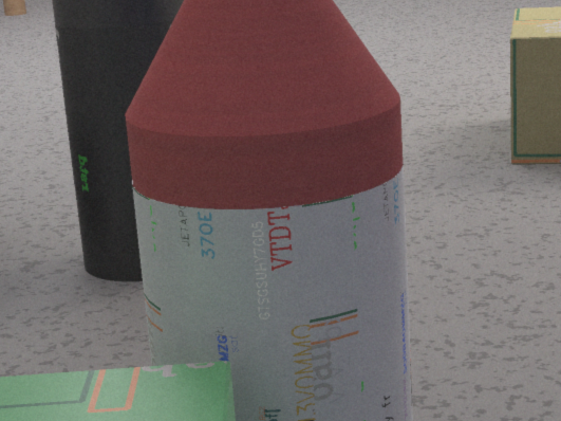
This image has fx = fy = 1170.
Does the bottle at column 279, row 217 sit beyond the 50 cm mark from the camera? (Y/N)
N
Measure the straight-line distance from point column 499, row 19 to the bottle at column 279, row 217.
About 100.2 cm
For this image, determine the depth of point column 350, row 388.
About 28.7 cm
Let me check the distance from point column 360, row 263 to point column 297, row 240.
About 1.9 cm
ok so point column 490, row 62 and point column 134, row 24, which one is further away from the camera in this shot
Point column 490, row 62
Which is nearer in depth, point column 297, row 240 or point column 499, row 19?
Point column 297, row 240
